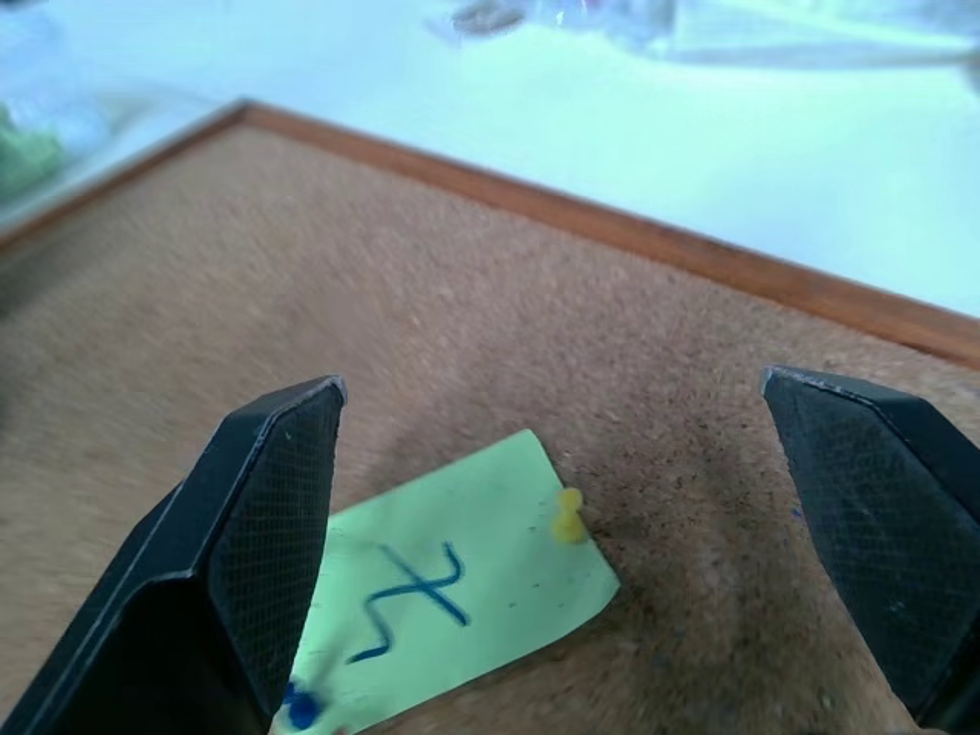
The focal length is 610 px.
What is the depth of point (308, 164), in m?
0.28
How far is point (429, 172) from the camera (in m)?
0.26
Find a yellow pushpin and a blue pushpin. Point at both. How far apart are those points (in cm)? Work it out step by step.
Yellow pushpin: at (570, 515), depth ≈ 14.4 cm
Blue pushpin: at (302, 706), depth ≈ 12.1 cm
Offset across the image ≈ 6.6 cm
Depth offset = 14.4 − 12.1 = 2.3 cm
Distance = √(offset across the image² + depth offset²) = √(6.6² + 2.3²) = 7.0 cm
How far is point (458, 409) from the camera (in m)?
0.17
